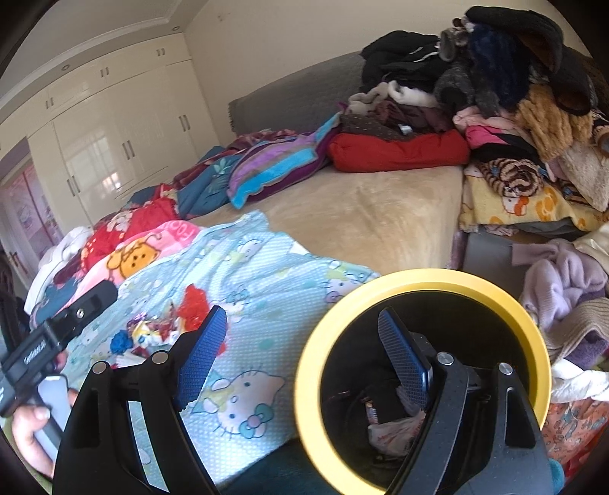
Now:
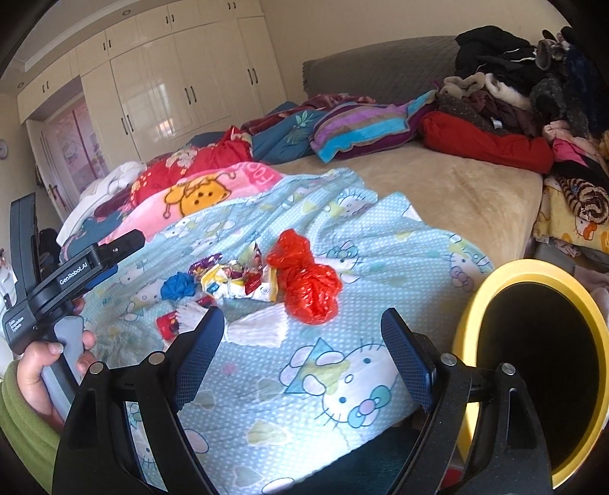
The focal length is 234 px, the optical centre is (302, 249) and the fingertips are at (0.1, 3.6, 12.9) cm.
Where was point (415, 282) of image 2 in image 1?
[289, 314]
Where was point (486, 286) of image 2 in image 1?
[335, 312]
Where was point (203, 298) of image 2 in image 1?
[136, 348]
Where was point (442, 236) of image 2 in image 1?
[320, 265]
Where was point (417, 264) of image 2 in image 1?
[293, 296]
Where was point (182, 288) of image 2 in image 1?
[123, 343]
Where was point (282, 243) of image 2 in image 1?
[187, 296]
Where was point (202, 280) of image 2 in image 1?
[133, 334]
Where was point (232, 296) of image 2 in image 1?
[156, 344]
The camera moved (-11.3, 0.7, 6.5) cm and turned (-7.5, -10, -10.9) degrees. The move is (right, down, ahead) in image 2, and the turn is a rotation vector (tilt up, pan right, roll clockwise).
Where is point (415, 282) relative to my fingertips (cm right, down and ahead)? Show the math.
In image 1: (289, 314)
Lens distortion: too large to triangulate
Depth by eye ≈ 26.0 cm
Right of the camera ≈ 13.7 cm
Down from the camera ≈ 4.0 cm
Offset = (right, down, depth) − fingertips = (13.7, 4.0, 26.0) − (0.1, 3.6, 12.9) = (13.6, 0.4, 13.1) cm
Between the fingers? no
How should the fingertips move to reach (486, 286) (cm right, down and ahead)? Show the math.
In image 1: (335, 312)
Lens distortion: too large to triangulate
Depth by eye ≈ 17.3 cm
Right of the camera ≈ 17.8 cm
Down from the camera ≈ 3.6 cm
Offset = (right, down, depth) − fingertips = (17.8, 3.6, 17.3) − (0.1, 3.6, 12.9) = (17.7, 0.0, 4.4) cm
Between the fingers? no
